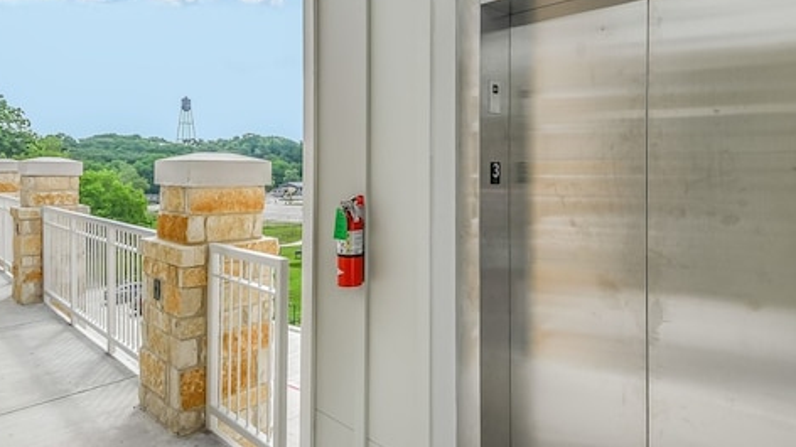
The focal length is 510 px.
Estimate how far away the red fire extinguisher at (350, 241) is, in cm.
213.9
